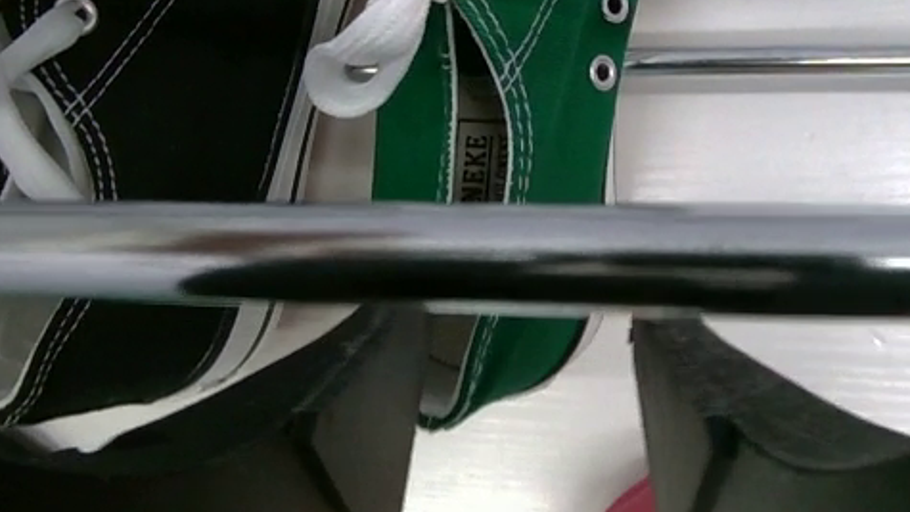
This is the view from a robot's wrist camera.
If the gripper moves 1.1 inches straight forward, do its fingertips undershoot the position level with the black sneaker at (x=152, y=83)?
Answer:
Yep.
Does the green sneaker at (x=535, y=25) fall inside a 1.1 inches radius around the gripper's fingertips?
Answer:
Nope.
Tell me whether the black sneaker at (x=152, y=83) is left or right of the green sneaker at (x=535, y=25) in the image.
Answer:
left
